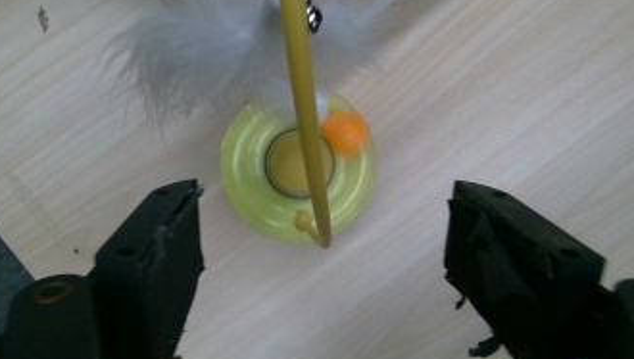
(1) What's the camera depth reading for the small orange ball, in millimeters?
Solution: about 229mm
